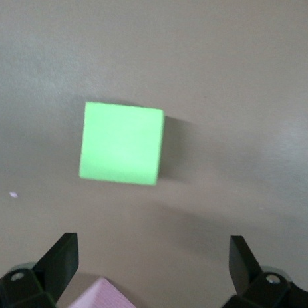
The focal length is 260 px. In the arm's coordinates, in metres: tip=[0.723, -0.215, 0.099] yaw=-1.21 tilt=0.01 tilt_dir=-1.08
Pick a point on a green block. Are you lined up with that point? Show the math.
Green block: at (122, 142)
Going straight down, the gripper lands at: (159, 203)
Offset right in the image ~ -0.025 m
Offset up in the image ~ 0.066 m
Image right, in the arm's axes = (cos(yaw), sin(yaw)) = (cos(-1.21), sin(-1.21)) = (0.353, -0.936)
Image up, in the arm's axes = (-sin(yaw), cos(yaw)) = (0.936, 0.353)
Move = offset right * image right + offset up * image up = -0.025 * (0.353, -0.936) + 0.066 * (0.936, 0.353) = (0.053, 0.047) m
New position = tip + move = (0.723, -0.215) + (0.053, 0.047) = (0.776, -0.168) m
Length of the move = sqrt(0.053**2 + 0.047**2) = 0.071 m
Lined up (within 0.02 m)? 0.071 >= 0.02, so no
